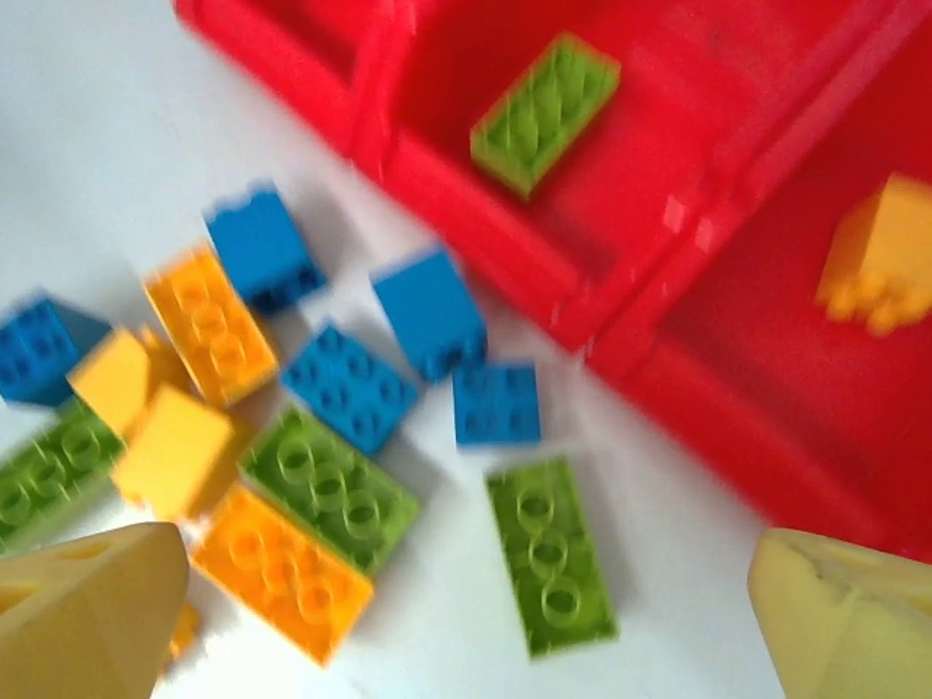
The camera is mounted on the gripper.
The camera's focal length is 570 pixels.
If the orange lego at column 874, row 268 is tapped gently on its right side as the camera sees it, so it shifts a bit, are the loose green lego at column 552, row 557 and the orange lego at column 874, row 268 further apart or closer together afterwards? closer together
A horizontal line sweeps up the photo from the bottom edge. Which of the loose green lego at column 552, row 557 or the orange lego at column 874, row 268 does it touch first? the loose green lego
If the image were displayed upside down on a monitor, which of the loose green lego at column 552, row 557 or the orange lego at column 874, row 268 would a viewer see further down the screen? the orange lego
Suppose the loose green lego at column 552, row 557 is rotated so it points at the orange lego at column 874, row 268. Does it then point left or right in the camera's view? right
